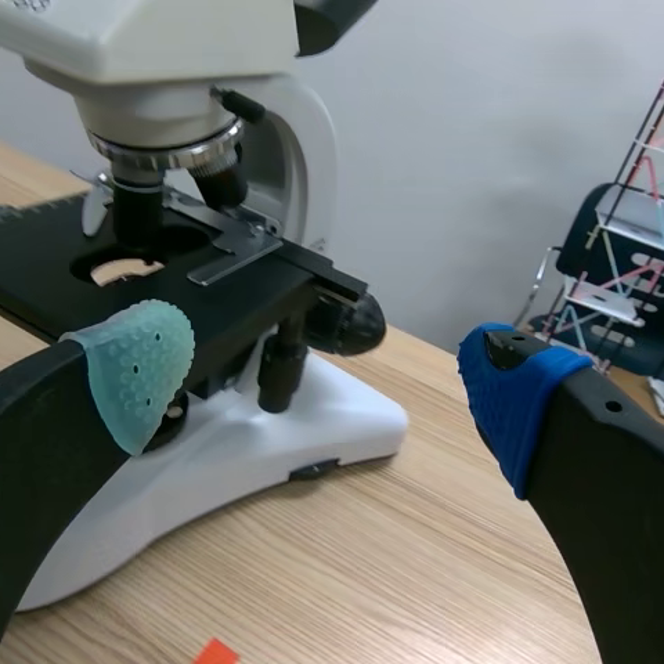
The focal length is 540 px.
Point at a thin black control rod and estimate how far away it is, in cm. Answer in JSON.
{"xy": [277, 375], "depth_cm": 33.5}
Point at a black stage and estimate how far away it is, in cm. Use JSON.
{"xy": [39, 256], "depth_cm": 24.3}
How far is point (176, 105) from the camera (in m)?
0.219
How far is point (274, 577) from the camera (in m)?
0.342
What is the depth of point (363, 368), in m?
0.552
